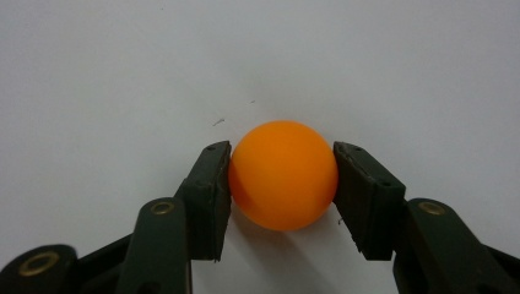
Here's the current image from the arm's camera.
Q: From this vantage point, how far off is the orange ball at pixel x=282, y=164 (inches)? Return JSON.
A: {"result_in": 3.0}
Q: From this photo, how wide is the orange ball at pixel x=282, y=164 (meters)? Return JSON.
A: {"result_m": 0.034}
